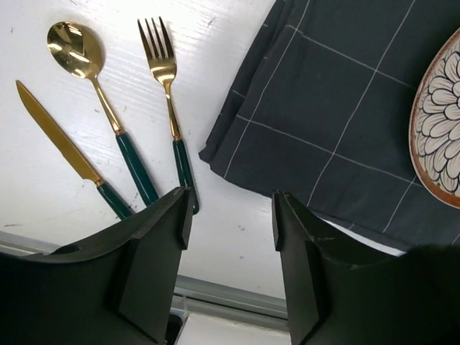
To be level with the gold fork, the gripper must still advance 0.155 m.
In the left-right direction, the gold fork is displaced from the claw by 0.066 m left.
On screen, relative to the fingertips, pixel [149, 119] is higher.
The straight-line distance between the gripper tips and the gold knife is 0.223 m.
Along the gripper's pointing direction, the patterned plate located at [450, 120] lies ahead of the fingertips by 0.144 m.
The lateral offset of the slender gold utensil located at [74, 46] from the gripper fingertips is 0.135 m left.
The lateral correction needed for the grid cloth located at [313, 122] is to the right.
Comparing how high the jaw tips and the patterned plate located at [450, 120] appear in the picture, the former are lower.
